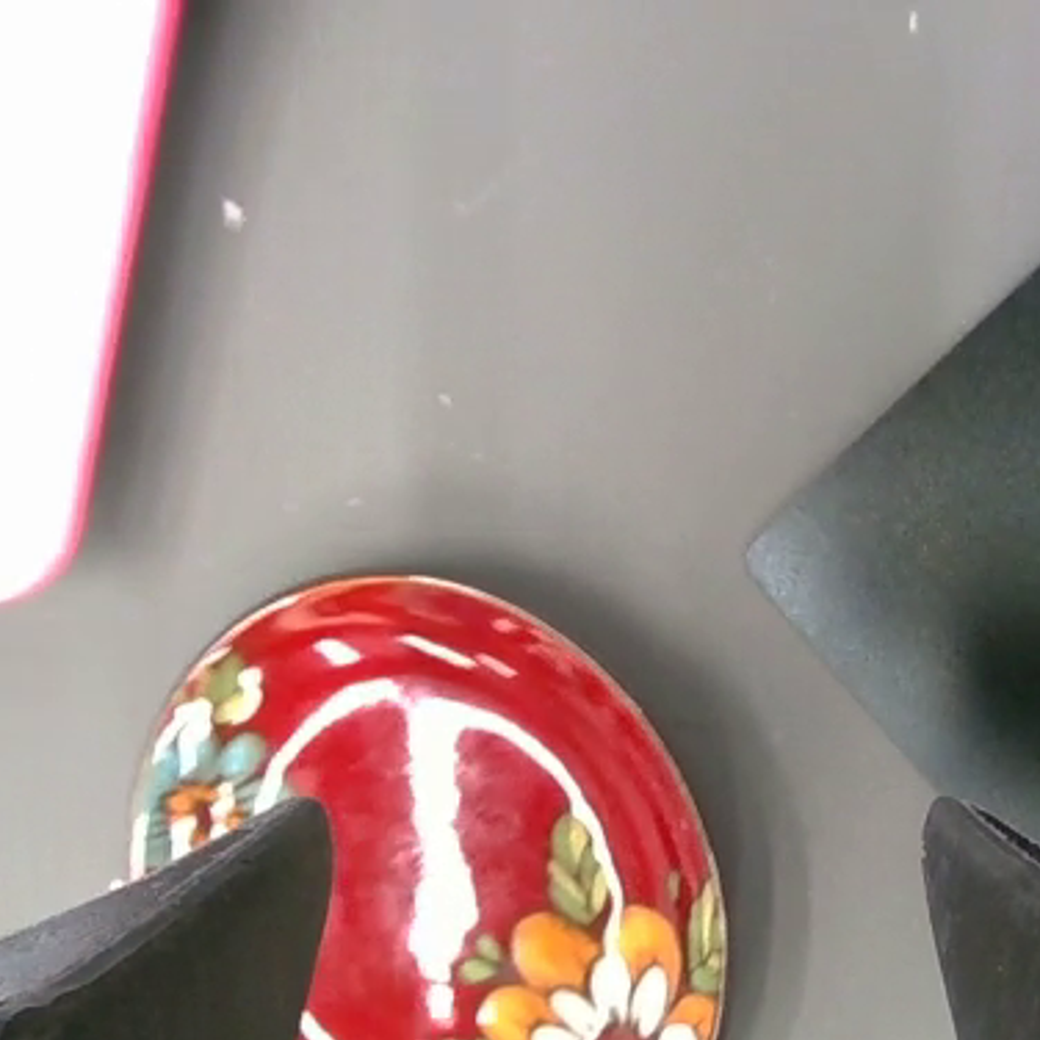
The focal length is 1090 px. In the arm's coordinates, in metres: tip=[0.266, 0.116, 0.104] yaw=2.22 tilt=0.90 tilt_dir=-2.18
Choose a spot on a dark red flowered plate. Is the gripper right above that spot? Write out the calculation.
Dark red flowered plate: at (521, 975)
Where the gripper would land: (779, 754)
Offset right in the picture ~ -0.059 m
Offset up in the picture ~ -0.054 m
Picture right, in the arm's axes = (cos(yaw), sin(yaw)) = (cos(2.22), sin(2.22)) = (-0.605, 0.797)
Picture up, in the arm's axes = (-sin(yaw), cos(yaw)) = (-0.797, -0.605)
Move = offset right * picture right + offset up * picture up = -0.059 * (-0.605, 0.797) + (-0.054) * (-0.797, -0.605) = (0.079, -0.014) m
Target = tip + move = (0.266, 0.116) + (0.079, -0.014) = (0.345, 0.102) m
Length of the move = sqrt(0.079**2 + (-0.014)**2) = 0.080 m
Lined up (within 0.02 m)? 0.080 >= 0.02, so no
